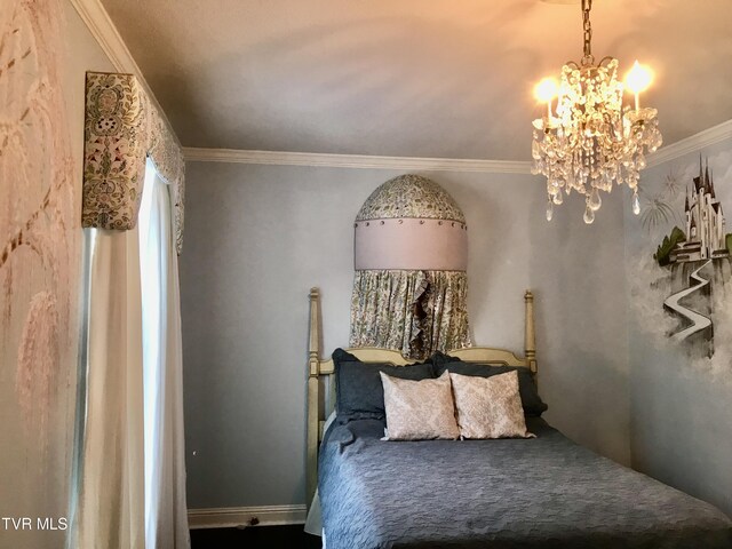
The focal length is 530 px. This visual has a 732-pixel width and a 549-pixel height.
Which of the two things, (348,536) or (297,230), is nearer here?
(348,536)

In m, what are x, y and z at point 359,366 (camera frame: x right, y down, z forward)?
(-0.04, 0.56, 3.22)

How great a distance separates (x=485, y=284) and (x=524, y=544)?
86.0 inches

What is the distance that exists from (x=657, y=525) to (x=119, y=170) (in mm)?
2123

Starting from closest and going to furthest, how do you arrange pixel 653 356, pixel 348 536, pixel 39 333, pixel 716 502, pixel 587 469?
1. pixel 39 333
2. pixel 348 536
3. pixel 587 469
4. pixel 716 502
5. pixel 653 356

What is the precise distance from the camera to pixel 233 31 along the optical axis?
1956 mm

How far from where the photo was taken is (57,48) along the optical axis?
1.43 m

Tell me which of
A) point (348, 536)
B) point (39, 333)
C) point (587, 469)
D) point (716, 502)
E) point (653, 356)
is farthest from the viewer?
point (653, 356)

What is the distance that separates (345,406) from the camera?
3074 mm

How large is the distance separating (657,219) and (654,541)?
7.87 feet

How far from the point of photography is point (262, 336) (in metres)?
3.47

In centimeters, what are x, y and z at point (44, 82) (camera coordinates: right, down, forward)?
(-81, -48, 134)

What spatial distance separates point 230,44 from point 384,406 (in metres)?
2.01

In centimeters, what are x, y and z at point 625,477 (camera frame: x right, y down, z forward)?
(110, 86, 225)

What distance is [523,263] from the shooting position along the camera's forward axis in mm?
3742

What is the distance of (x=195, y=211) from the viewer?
3.45 meters

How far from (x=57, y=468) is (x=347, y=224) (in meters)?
2.40

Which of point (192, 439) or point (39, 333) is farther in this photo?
point (192, 439)

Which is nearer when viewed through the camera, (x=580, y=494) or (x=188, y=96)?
(x=580, y=494)

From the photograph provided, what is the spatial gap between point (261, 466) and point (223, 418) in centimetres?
40

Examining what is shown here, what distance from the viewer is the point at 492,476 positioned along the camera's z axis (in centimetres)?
224

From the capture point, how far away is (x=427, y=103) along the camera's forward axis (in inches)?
104

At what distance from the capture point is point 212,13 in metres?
1.83
